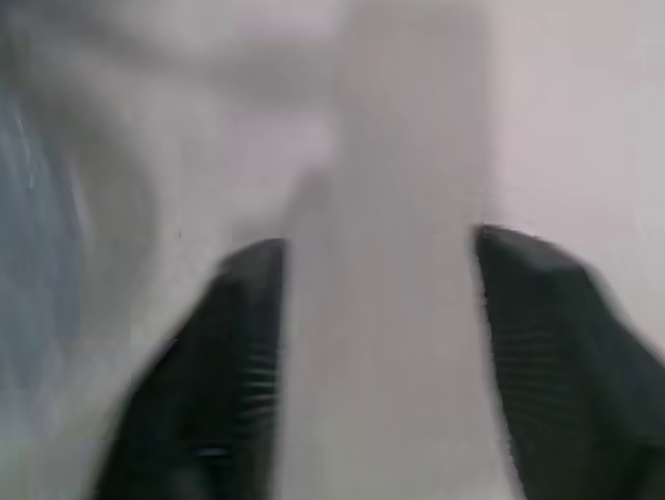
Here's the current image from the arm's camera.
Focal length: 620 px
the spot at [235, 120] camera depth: 0.183 m
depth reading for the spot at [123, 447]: 0.062 m
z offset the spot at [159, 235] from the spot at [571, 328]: 0.105 m
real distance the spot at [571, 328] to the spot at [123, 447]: 0.049 m
